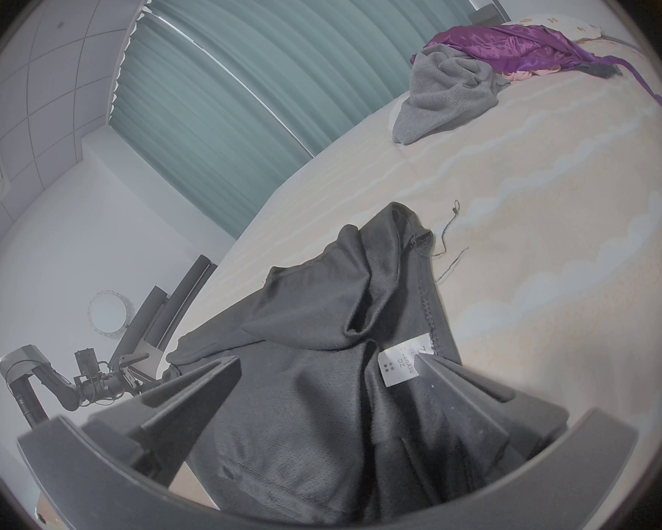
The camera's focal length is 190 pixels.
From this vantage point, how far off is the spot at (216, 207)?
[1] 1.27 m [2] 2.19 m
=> 2
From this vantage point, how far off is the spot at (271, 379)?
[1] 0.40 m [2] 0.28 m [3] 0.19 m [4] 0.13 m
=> 4
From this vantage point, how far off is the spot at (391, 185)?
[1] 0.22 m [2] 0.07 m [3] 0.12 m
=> 1
